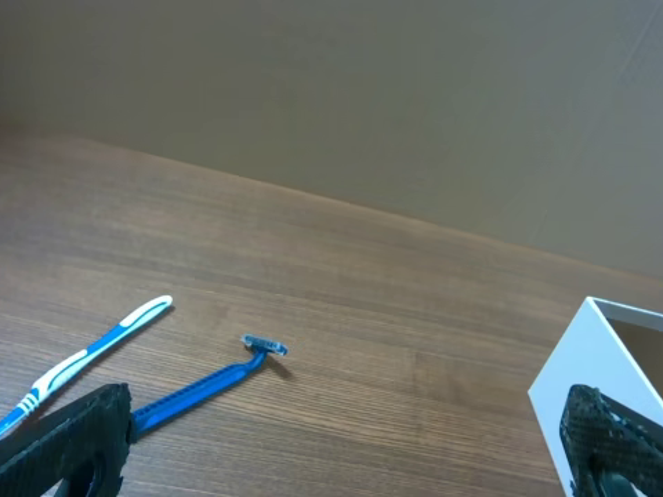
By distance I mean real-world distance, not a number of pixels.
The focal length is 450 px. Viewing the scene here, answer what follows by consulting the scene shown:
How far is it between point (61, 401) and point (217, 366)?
0.315ft

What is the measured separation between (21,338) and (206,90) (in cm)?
37.7

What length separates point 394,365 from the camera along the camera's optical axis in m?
0.367

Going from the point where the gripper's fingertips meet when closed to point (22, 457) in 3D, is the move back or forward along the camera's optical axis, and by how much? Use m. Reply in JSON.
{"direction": "back", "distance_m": 0.029}

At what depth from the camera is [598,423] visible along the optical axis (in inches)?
3.13

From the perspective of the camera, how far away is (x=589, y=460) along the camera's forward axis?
8.3 cm

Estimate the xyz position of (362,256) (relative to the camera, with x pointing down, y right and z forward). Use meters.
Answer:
(0.009, 0.036, 0.513)

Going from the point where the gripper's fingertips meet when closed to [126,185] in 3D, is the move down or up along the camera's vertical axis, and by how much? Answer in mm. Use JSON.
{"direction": "up", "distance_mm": 108}

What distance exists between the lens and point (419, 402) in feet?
1.108

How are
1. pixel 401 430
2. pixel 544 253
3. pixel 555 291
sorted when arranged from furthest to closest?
pixel 544 253
pixel 555 291
pixel 401 430

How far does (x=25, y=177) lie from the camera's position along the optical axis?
0.498 meters

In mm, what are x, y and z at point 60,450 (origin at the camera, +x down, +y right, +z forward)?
(33, -44, 74)

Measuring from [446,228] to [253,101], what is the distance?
313 millimetres

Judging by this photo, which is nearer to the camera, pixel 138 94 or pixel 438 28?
pixel 438 28

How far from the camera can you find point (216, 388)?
304mm

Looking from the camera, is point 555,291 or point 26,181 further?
point 555,291

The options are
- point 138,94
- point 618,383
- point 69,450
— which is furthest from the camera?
point 138,94

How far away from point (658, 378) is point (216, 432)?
34.2 cm

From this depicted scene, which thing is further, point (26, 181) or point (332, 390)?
point (26, 181)

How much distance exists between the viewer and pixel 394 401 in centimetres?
33.4

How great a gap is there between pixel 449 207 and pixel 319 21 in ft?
0.958

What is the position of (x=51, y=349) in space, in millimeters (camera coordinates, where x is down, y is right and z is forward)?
(69, -189, 308)

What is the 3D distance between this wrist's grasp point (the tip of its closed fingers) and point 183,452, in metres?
0.210

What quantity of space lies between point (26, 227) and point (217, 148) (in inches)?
10.12

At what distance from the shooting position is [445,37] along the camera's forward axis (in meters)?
0.518

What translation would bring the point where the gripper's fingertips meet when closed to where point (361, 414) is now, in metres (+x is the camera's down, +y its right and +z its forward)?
(0.084, 0.018, 0.221)

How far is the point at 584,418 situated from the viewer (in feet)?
0.277
